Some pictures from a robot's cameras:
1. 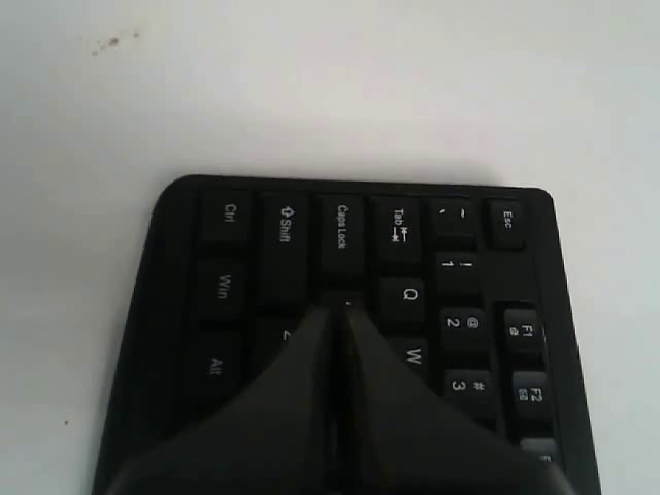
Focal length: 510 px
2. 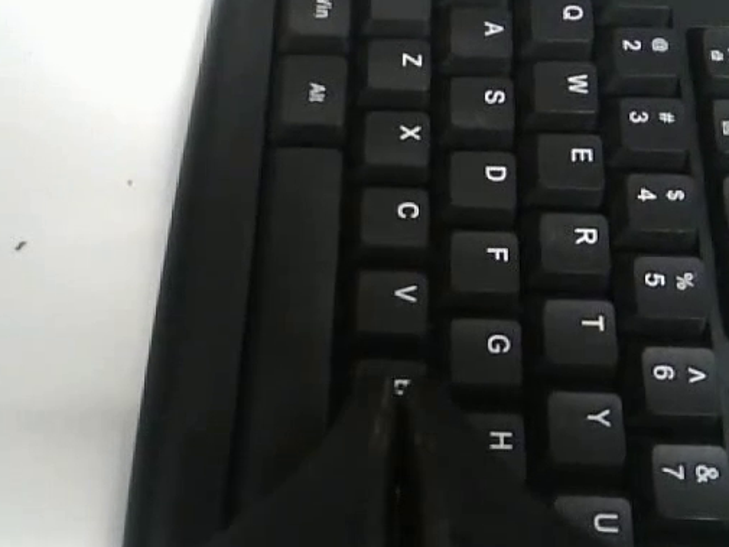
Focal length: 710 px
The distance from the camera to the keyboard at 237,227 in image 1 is 16 centimeters.
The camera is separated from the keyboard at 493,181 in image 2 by 15 centimeters.
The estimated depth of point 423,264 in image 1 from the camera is 17 centimeters.
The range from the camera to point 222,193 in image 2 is 16 centimeters.
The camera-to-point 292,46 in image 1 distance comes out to 22 centimeters.
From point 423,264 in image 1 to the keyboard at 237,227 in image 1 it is 6 centimeters.
